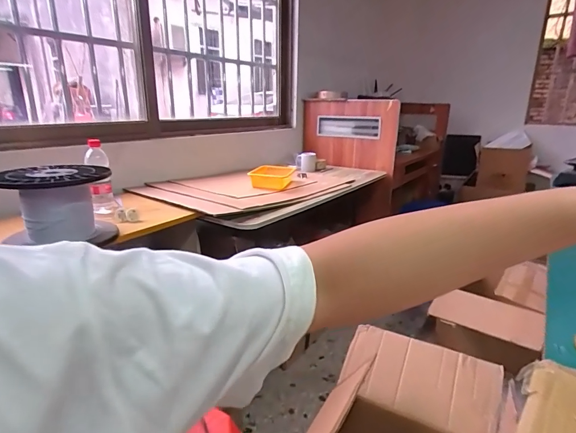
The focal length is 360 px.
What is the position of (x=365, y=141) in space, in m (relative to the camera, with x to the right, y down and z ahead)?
(0.491, -0.476, 2.251)

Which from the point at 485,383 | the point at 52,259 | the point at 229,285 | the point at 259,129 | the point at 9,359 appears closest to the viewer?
the point at 9,359

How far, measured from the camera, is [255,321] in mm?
259

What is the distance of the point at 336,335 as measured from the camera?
1.81m

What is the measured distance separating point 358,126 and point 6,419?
2.25 metres

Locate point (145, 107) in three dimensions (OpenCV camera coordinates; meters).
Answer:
(-0.776, -0.593, 1.939)

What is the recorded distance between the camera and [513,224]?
0.28 metres

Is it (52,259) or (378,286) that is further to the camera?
(378,286)

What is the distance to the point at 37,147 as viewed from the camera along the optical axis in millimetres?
1154

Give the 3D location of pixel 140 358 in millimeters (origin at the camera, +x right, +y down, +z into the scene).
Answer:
(-91, 88, 221)

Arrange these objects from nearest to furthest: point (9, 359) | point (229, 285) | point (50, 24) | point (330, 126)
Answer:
point (9, 359), point (229, 285), point (50, 24), point (330, 126)

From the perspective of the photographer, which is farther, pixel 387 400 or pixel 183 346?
pixel 387 400

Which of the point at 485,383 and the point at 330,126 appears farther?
the point at 330,126

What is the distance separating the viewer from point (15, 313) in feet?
0.59

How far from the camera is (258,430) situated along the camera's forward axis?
125.8cm

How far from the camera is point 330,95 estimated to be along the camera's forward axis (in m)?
2.25

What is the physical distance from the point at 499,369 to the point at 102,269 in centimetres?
104.0

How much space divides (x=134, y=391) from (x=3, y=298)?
0.09 metres

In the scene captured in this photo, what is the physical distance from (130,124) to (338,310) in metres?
1.35

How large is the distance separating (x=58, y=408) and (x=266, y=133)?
6.627ft

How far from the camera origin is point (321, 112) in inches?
92.26

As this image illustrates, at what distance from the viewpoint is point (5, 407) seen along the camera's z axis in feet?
0.54

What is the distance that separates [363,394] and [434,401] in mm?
181
